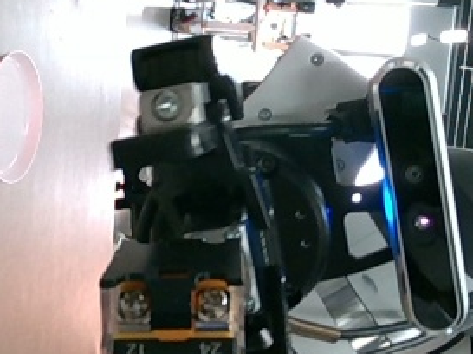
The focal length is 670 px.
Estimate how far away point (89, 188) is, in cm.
127.9
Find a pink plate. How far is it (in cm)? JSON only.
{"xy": [7, 101], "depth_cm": 86.3}
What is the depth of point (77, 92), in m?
1.156
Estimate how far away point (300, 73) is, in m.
0.266
